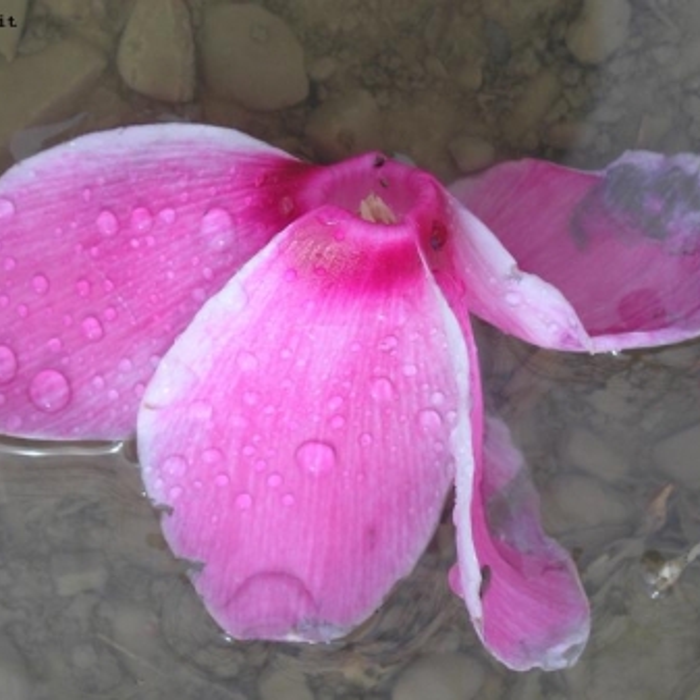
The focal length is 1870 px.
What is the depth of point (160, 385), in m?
0.130
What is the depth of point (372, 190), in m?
0.134
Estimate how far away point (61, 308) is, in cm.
13.4
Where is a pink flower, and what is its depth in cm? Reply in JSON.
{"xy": [308, 350], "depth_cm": 13.0}
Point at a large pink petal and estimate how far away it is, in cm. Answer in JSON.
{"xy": [308, 424], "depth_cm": 13.1}
